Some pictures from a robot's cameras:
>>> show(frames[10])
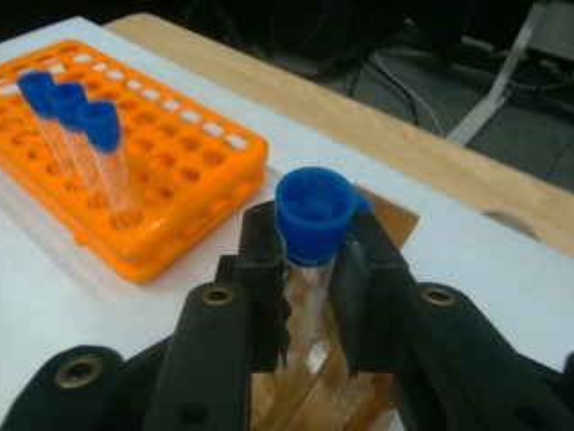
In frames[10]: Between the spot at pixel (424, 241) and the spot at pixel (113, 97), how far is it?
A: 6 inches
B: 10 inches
B
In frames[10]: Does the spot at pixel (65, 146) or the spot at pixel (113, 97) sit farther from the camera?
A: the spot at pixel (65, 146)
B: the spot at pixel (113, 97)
B
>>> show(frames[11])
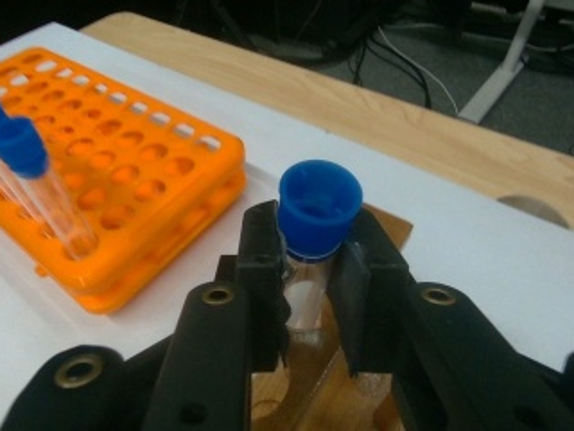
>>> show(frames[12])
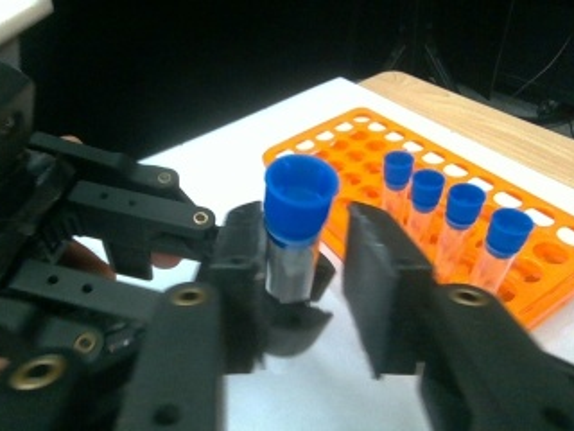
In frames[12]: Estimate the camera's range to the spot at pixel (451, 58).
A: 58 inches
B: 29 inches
A
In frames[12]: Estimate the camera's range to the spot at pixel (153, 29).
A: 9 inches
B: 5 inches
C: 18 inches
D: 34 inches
D
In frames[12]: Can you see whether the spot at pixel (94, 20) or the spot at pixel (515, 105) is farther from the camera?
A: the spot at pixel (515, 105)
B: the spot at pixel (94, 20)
A
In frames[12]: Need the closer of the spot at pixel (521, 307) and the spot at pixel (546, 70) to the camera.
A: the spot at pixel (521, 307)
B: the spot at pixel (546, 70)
A
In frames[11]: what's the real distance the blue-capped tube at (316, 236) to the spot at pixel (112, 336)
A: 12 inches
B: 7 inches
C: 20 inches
B
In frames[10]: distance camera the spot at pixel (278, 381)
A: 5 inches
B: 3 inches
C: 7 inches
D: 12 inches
A
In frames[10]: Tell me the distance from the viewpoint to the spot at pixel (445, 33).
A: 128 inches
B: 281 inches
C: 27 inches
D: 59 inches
D
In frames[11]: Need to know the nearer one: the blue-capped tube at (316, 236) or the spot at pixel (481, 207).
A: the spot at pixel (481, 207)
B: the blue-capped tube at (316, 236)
B
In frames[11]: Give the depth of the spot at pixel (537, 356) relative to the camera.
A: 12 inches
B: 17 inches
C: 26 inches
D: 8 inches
D
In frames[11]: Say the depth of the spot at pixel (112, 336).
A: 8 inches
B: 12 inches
A
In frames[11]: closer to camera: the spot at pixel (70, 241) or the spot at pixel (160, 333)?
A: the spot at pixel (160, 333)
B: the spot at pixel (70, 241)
B
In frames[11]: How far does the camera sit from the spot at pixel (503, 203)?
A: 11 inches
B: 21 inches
A
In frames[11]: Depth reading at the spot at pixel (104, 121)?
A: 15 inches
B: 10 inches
B
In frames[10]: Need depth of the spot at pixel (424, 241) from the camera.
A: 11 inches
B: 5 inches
A
